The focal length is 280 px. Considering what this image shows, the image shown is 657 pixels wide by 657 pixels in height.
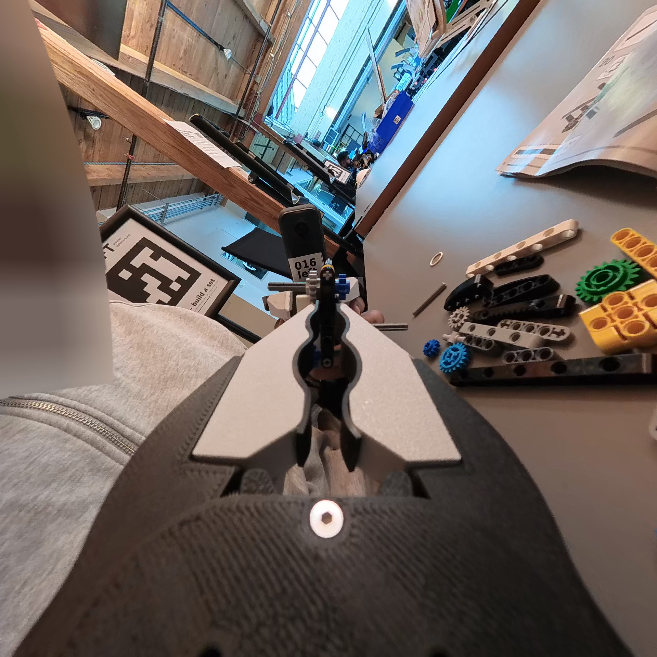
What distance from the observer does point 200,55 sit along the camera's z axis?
12.281 ft

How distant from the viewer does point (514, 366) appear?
0.432 ft

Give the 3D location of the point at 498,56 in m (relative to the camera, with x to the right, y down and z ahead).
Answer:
(0.330, -0.527, 0.534)

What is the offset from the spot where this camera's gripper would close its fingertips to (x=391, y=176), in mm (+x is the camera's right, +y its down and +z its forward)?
(159, -371, 544)

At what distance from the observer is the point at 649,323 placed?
0.10 meters

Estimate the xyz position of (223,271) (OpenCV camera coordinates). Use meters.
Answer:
(-0.282, -0.152, 0.739)

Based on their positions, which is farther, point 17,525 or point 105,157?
point 105,157

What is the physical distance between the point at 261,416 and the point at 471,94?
30.89 inches

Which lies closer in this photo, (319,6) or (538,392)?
(538,392)

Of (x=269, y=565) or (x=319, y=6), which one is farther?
(x=319, y=6)

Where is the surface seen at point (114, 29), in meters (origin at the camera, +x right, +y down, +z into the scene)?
(-1.302, -1.821, 1.679)

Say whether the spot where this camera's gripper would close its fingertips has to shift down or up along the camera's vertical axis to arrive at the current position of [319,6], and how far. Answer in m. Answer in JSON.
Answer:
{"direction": "up", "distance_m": 5.364}

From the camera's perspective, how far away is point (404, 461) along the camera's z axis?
0.208 feet

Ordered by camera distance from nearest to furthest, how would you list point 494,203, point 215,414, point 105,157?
point 215,414 < point 494,203 < point 105,157

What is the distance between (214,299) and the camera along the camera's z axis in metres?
0.71

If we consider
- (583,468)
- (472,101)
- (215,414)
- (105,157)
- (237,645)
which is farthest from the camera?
(105,157)

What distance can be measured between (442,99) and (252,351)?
857mm

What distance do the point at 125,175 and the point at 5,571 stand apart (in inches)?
178.24

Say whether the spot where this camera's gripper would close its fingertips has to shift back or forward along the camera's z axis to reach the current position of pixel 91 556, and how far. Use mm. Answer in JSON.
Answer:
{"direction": "back", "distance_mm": 104}

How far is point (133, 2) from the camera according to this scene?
8.514ft

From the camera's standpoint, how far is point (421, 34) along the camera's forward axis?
0.98 meters

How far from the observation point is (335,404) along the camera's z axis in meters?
0.31

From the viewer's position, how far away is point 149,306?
1.087 feet

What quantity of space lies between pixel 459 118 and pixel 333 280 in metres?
0.61

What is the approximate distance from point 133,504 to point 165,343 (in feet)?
0.83

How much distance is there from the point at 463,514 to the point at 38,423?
241 millimetres

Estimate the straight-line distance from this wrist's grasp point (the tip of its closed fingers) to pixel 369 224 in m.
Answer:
0.64
